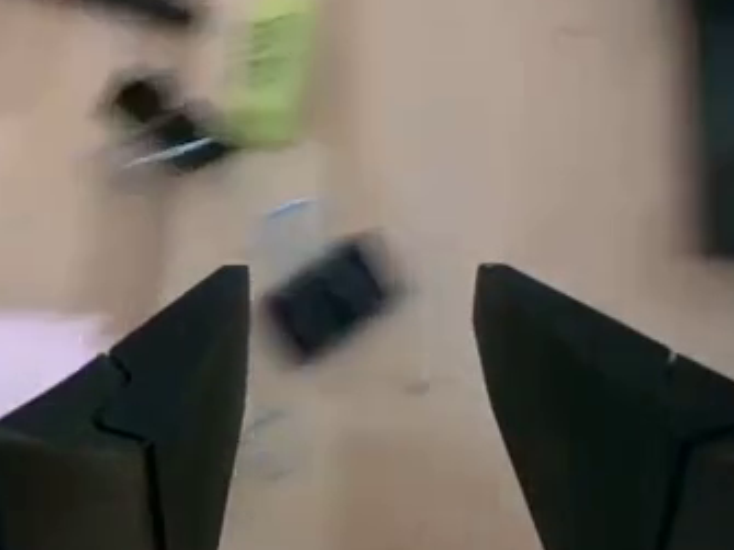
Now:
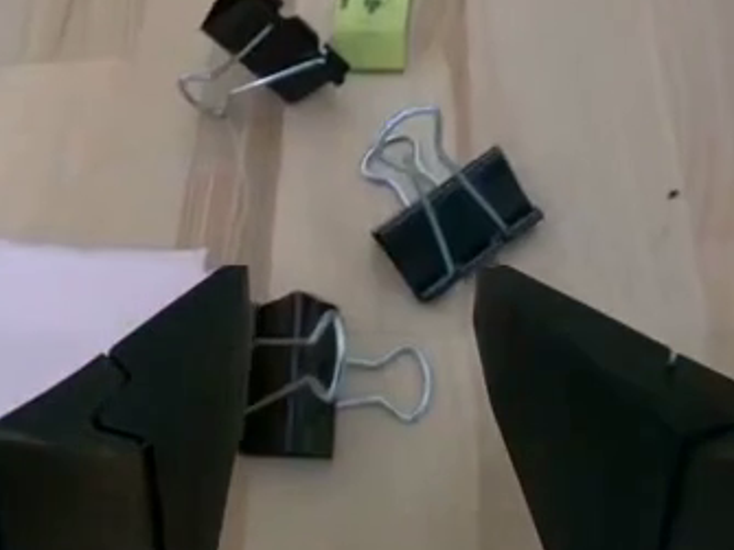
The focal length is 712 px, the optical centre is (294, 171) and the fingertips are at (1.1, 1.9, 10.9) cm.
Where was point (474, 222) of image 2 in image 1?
[346, 297]
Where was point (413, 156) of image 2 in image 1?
[296, 230]
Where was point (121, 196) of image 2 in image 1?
[24, 256]
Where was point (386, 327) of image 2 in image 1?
[263, 389]
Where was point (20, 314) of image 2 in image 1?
out of view
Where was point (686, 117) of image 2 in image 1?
[534, 205]
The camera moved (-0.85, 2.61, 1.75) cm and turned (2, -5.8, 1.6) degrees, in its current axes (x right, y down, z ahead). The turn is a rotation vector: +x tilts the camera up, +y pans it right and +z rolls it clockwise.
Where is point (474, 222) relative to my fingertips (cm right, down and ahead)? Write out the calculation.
Match in image 1: (346, 297)
Lens distortion: small
Corrected for the turn = (346, 297) rotated by (-2, 5.8, -1.6) degrees = (424, 322)
Parallax in y = 322 − 222 = 100 px
Pixels from centre = 322 − 171 = 151 px
Depth = (focal length × move down − pixels from centre × move ahead) / parallax = (712 × 2.61 − 151 × 1.75) / 100 = (1858.32 − 264.25) / 100 = 1594.07 / 100 = 15.9 cm
Right of the camera = (x − centre x) × depth / focal length = (474 − 294) × 15.9 / 712 = 4.0 cm
Down from the camera = (y − centre y) × depth / focal length = (222 − 171) × 15.9 / 712 = 1.1 cm
Offset = (right, down, depth) − fingertips = (4.0, 1.1, 15.9) − (1.1, 1.9, 10.9) = (2.9, -0.8, 5.0) cm
Is that point where the fingertips would close? no
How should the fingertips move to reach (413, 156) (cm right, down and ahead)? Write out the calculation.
Match in image 1: (296, 230)
Lens distortion: small
Corrected for the turn = (296, 230) rotated by (-2, 5.8, -1.6) degrees = (370, 254)
Parallax in y = 254 − 156 = 98 px
Pixels from centre = 254 − 171 = 83 px
Depth = (focal length × move down − pixels from centre × move ahead) / parallax = (712 × 2.61 − 83 × 1.75) / 98 = (1858.32 − 145.25) / 98 = 1713.07 / 98 = 17.5 cm
Right of the camera = (x − centre x) × depth / focal length = (413 − 294) × 17.5 / 712 = 2.9 cm
Down from the camera = (y − centre y) × depth / focal length = (156 − 171) × 17.5 / 712 = -0.4 cm
Offset = (right, down, depth) − fingertips = (2.9, -0.4, 17.5) − (1.1, 1.9, 10.9) = (1.8, -2.3, 6.6) cm
Is that point where the fingertips would close? no
